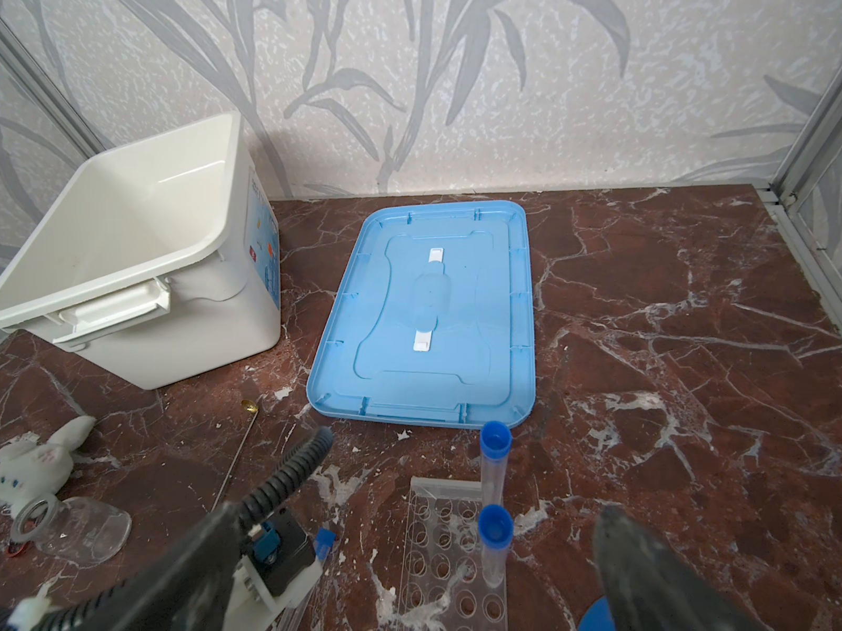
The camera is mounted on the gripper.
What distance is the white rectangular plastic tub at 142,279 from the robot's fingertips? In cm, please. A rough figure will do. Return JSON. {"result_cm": 34}
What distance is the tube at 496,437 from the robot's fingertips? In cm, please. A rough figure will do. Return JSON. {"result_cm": 10}
